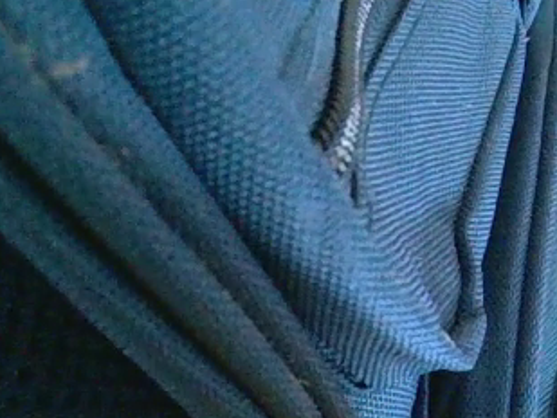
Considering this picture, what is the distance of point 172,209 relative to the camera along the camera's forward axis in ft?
0.261

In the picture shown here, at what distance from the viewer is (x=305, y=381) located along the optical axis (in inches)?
3.07

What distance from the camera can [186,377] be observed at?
7.7 centimetres

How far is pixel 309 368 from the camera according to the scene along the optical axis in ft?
0.259

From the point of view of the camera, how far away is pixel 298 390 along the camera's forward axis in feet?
0.250

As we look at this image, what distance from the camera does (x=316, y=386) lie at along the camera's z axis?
0.257 ft

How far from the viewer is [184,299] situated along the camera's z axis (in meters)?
0.077

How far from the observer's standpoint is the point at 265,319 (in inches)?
3.13
